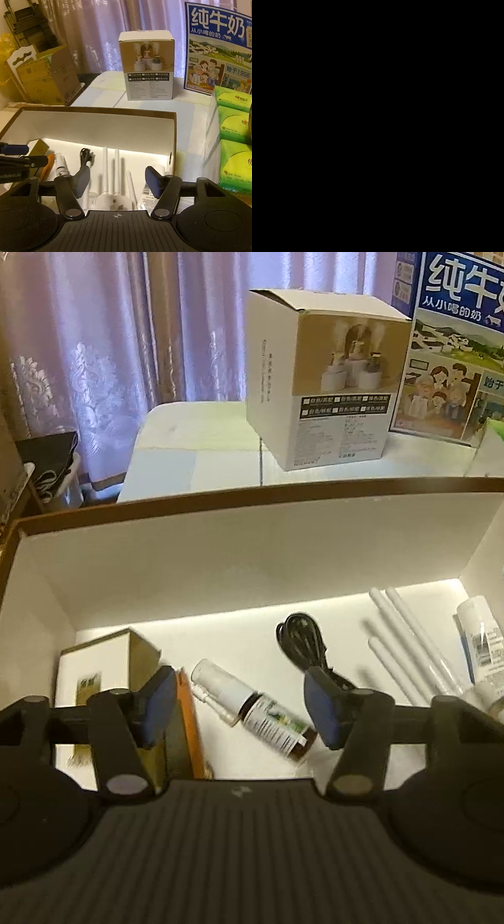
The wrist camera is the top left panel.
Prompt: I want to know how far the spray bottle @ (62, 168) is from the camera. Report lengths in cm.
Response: 28.4 centimeters.

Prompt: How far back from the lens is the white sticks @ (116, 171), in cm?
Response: 28.9 centimeters.

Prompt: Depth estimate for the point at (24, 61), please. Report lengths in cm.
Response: 102.9 centimeters.

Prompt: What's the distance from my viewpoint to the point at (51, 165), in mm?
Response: 312 millimeters.

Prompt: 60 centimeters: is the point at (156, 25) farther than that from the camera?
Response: Yes.

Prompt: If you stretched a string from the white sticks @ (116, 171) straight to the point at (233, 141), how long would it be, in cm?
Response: 22.1 centimeters.

